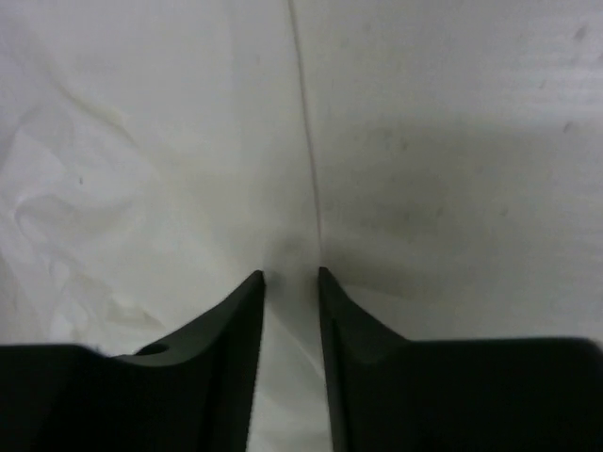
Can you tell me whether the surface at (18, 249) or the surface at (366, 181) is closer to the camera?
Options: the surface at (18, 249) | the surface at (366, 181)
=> the surface at (366, 181)
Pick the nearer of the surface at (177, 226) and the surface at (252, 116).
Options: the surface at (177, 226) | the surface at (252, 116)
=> the surface at (252, 116)
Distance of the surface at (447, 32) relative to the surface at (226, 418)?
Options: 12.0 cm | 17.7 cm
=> 12.0 cm
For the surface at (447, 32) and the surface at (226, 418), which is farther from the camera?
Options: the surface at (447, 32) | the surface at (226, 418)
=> the surface at (447, 32)
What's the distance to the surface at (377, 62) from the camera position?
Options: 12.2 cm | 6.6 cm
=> 12.2 cm
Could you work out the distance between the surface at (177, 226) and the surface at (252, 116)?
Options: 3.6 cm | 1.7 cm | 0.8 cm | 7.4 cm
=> 7.4 cm
